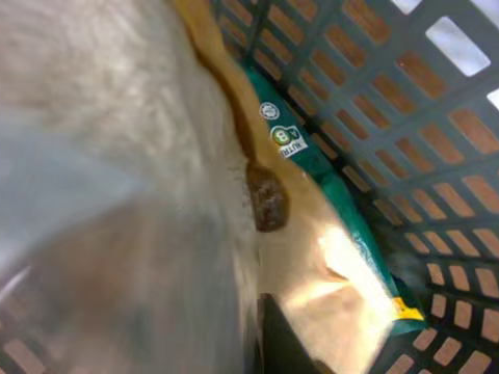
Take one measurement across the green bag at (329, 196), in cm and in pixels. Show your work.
True span ≈ 23.7 cm
Edges: (250, 67), (412, 330)
Span in the image = √((412 - 250)² + (330 - 67)²) = 309 px
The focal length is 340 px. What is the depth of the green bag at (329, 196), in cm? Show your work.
Depth = focal length × true span / span in the image = 340 × 23.7 / 309 = 26.1 cm
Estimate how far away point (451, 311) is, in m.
0.248
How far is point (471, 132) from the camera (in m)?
0.158
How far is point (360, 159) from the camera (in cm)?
24.0
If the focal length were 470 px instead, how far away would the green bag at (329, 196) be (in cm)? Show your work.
Depth = focal length × true span / span in the image = 470 × 23.7 / 309 = 36.0 cm
